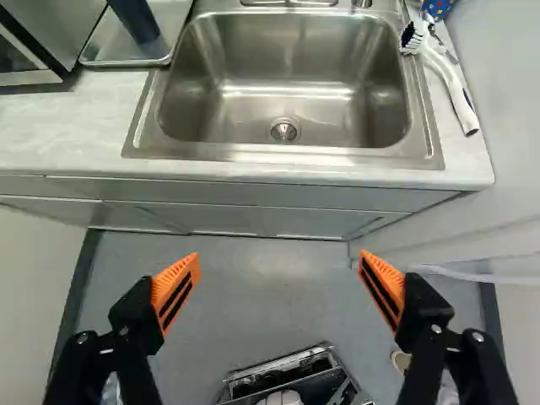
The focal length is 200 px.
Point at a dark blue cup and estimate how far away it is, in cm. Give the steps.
Pixel: (136, 18)
Endpoints: (129, 33), (153, 16)
Size in the image = √((153 − 129)² + (33 − 16)²) = 29 px
Actual size ≈ 6.8 cm
Depth = focal length × actual size / size in the image = 200 × 6.8 / 29 = 46.9 cm
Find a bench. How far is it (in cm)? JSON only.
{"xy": [51, 126], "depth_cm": 41.9}
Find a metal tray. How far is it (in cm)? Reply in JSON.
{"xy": [101, 51], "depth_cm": 45.8}
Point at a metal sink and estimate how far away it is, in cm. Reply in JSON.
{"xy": [278, 155], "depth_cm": 38.5}
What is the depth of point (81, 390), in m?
0.081
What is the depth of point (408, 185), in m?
0.383
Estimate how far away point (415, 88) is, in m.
0.422
